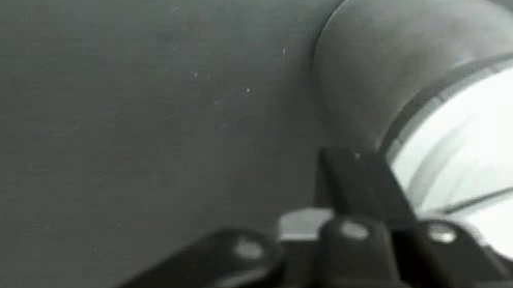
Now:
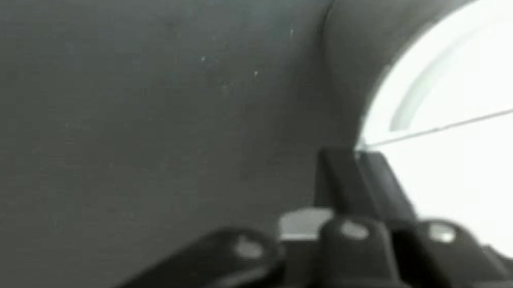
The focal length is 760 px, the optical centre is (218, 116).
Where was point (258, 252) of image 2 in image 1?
on the gripper
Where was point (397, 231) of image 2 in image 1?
on the gripper
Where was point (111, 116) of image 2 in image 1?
[102, 128]
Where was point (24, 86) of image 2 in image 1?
[15, 96]
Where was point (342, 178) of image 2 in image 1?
on the gripper
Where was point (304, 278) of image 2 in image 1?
on the gripper
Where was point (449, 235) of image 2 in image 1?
on the gripper
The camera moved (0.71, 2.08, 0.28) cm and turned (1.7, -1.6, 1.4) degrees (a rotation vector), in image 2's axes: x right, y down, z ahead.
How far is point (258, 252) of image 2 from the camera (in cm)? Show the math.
In image 1: it moves with the camera, so can't triangulate
Depth by eye ~ 11.9 cm
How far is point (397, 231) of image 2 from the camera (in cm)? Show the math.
In image 1: it moves with the camera, so can't triangulate
Depth by eye ~ 13.2 cm
